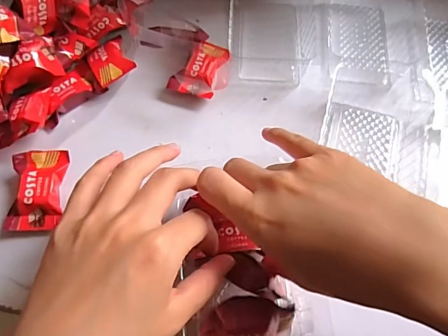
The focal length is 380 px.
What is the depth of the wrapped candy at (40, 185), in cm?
27.8
